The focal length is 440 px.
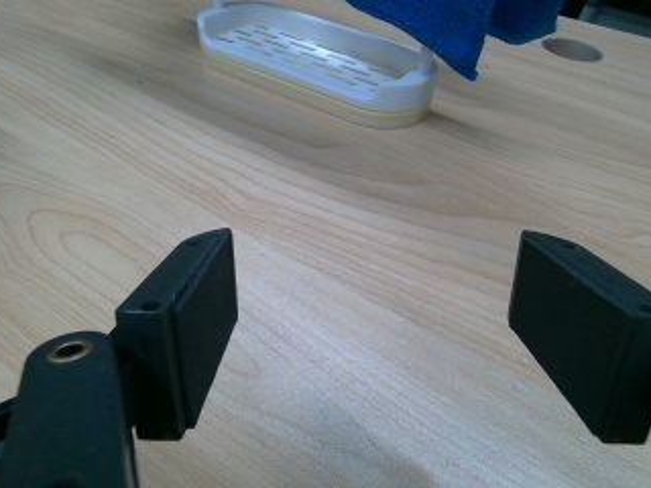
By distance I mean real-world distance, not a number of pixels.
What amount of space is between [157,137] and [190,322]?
0.184 metres

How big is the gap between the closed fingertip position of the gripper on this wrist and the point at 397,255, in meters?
0.072

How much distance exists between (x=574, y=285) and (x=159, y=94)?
253 millimetres

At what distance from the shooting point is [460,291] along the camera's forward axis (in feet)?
0.558

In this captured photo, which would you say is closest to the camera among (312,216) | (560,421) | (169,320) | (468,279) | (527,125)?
(169,320)

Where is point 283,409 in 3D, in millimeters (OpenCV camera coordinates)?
(-13, 50, 134)

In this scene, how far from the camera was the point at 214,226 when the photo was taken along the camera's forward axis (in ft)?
0.616

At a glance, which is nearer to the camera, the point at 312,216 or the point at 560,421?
the point at 560,421

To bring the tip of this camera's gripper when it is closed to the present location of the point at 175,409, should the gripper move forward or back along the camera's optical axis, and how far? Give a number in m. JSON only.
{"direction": "back", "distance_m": 0.042}

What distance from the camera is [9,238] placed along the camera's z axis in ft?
0.580

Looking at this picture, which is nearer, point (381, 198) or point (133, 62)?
point (381, 198)

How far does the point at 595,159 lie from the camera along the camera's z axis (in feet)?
0.800

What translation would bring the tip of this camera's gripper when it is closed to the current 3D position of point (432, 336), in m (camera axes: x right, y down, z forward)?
(0.026, 0.026, 0.043)

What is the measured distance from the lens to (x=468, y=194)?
214 mm

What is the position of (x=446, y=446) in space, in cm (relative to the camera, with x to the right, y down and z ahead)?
(3.6, 6.0, 12.9)

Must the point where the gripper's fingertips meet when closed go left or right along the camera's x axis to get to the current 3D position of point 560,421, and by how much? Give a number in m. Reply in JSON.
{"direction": "right", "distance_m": 0.062}

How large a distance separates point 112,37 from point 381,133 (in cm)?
21.5

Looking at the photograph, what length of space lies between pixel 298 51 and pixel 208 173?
0.128 metres

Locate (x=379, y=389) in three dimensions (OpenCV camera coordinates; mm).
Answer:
(17, 46, 140)

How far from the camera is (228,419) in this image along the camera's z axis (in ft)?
0.430

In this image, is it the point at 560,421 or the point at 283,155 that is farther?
the point at 283,155

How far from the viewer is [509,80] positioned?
311 mm

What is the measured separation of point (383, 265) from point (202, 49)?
0.225 meters

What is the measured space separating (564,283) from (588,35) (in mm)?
412

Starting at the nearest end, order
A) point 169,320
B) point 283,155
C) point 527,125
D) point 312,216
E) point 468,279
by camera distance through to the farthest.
point 169,320 < point 468,279 < point 312,216 < point 283,155 < point 527,125

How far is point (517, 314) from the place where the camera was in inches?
3.84

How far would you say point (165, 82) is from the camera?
0.275 metres
